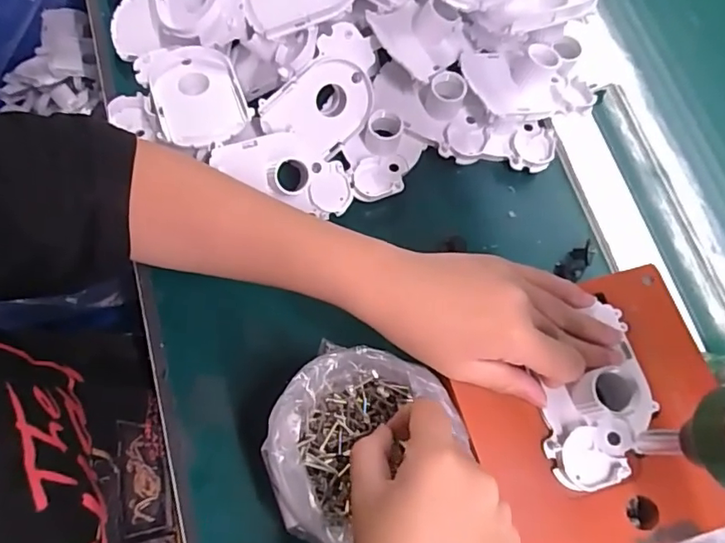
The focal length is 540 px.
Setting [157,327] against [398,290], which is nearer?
[398,290]

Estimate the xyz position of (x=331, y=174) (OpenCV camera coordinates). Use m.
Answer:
(-0.024, -0.074, 0.418)

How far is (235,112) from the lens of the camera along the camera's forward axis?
15.57 inches

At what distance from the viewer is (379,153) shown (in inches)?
17.13

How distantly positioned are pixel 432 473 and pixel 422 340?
8.3 centimetres

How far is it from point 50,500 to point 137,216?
0.16 m

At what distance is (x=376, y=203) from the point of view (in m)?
0.42

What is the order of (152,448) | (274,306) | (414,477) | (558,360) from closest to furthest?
(414,477) → (558,360) → (152,448) → (274,306)

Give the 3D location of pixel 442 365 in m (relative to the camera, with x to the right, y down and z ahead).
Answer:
(0.044, 0.053, 0.305)

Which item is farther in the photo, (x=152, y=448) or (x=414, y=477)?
(x=152, y=448)

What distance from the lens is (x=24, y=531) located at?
213 mm

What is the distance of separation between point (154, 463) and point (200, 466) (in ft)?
0.11

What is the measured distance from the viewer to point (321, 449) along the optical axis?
0.964ft

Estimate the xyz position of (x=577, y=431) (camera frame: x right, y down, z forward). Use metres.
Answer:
(0.120, 0.090, 0.312)

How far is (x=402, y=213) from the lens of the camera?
1.398 feet

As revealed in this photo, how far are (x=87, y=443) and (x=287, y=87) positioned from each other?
0.28 metres

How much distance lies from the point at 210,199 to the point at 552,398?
0.23m

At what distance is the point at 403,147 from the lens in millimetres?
435

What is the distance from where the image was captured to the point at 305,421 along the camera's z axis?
0.30 metres

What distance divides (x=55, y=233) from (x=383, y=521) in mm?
218

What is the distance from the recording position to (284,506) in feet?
0.94

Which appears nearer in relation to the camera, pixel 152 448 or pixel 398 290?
pixel 398 290

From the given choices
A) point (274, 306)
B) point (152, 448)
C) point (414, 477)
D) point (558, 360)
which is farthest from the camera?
point (274, 306)
